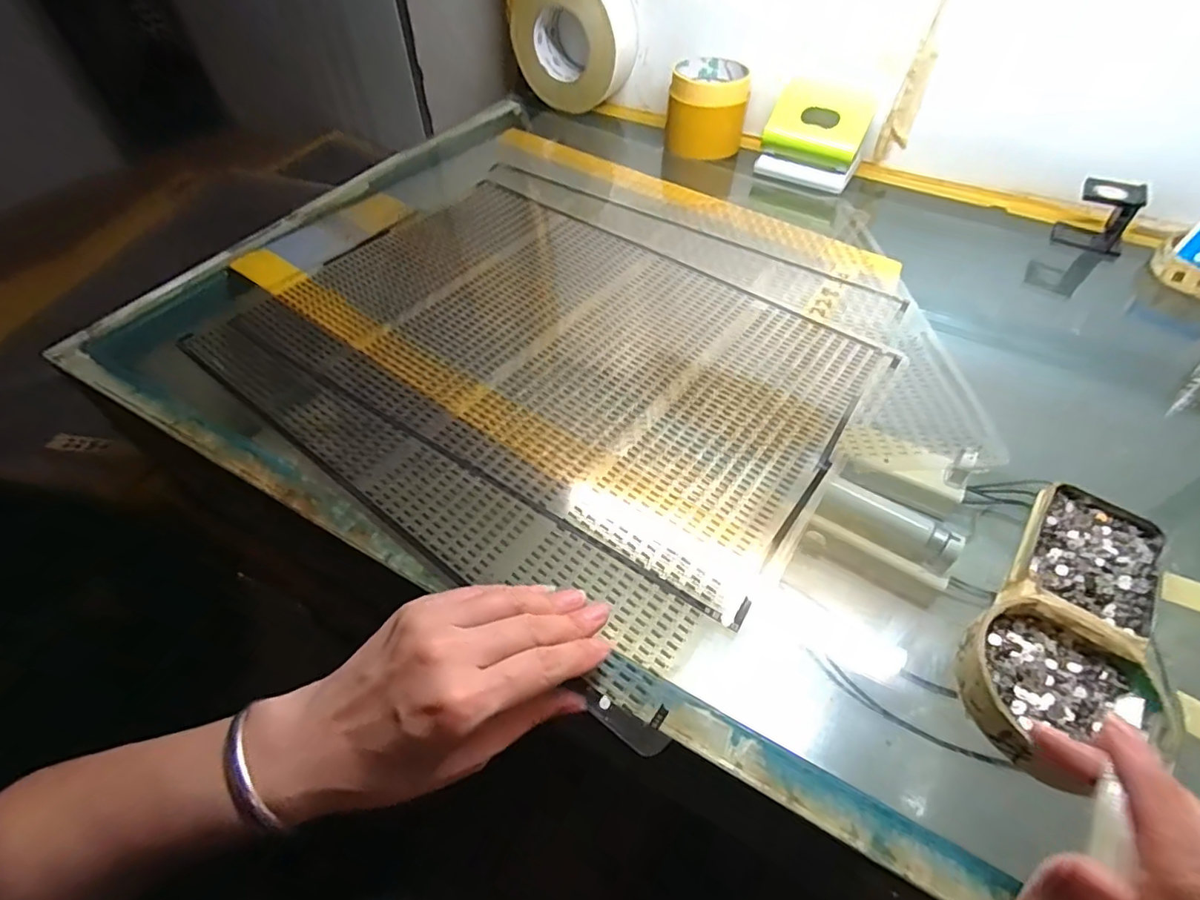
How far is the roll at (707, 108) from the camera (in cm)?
62.1
